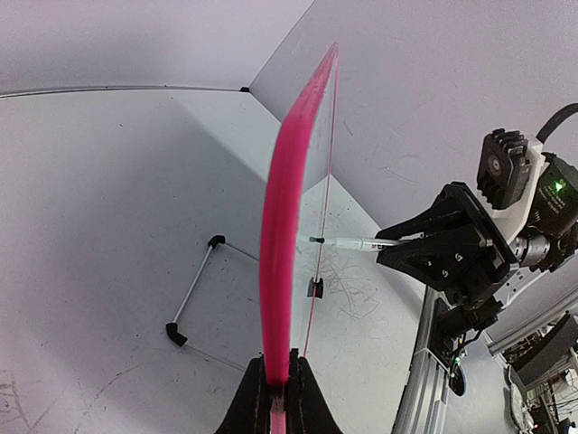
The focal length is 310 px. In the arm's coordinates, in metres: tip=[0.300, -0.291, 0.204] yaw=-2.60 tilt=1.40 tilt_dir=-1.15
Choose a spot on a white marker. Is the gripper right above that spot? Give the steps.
White marker: pixel (362, 244)
Where the gripper would land: (145, 431)
Gap right in the image ≈ 0.078 m
Gap up in the image ≈ 0.115 m
Image right, in the arm's axes = (cos(yaw), sin(yaw)) = (cos(-2.60), sin(-2.60)) = (-0.857, -0.516)
Image up, in the arm's axes = (-sin(yaw), cos(yaw)) = (0.516, -0.857)
Move = gap right × image right + gap up × image up = 0.078 × (-0.857, -0.516) + 0.115 × (0.516, -0.857) = (-0.008, -0.139) m
Goal = tip + move = (0.300, -0.291) + (-0.008, -0.139) = (0.292, -0.430) m
Distance to move = √((-0.008)² + (-0.139)²) = 0.139 m
Lined up (within 0.02 m)? 0.139 ≥ 0.02, so no
